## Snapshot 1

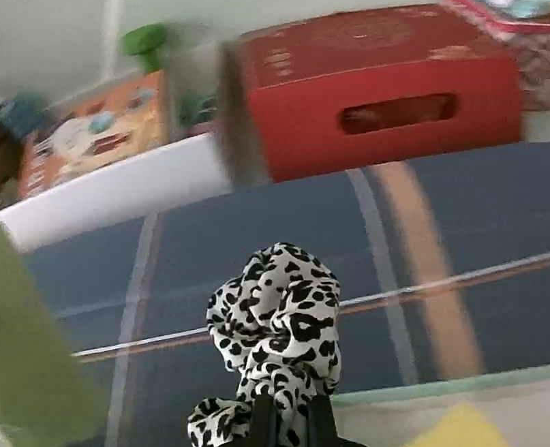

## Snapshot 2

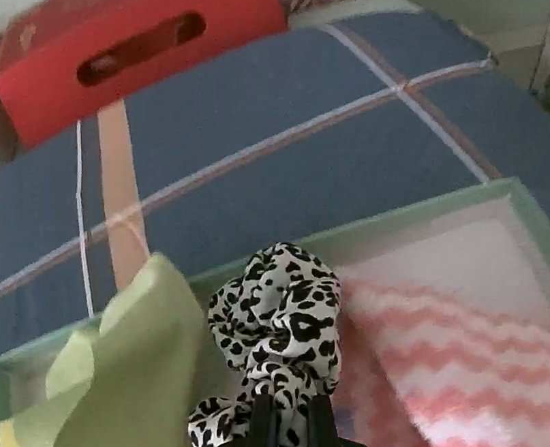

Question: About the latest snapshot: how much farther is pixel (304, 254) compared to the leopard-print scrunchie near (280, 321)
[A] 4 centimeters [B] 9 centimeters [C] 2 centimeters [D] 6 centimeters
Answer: [C] 2 centimeters

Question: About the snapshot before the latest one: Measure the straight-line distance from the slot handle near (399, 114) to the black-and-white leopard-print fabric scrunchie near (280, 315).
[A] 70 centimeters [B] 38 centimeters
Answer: [B] 38 centimeters

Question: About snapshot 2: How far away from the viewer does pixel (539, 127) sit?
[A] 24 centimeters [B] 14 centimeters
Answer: [A] 24 centimeters

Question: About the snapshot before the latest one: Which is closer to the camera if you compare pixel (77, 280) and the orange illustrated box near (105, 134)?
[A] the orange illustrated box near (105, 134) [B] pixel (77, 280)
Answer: [B] pixel (77, 280)

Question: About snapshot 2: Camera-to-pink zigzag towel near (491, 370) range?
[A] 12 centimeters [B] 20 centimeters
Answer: [A] 12 centimeters

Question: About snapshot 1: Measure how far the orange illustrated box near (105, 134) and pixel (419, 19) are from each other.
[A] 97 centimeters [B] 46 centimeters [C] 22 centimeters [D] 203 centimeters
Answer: [B] 46 centimeters

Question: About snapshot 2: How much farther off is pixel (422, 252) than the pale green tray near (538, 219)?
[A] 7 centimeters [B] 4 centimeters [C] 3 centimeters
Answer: [C] 3 centimeters

